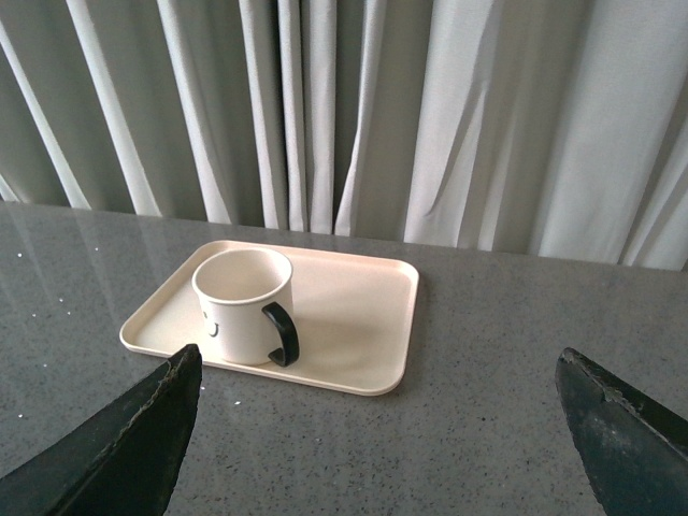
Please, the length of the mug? close to 119 mm
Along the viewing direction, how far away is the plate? The plate sits about 508 mm away.
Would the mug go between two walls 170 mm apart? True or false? true
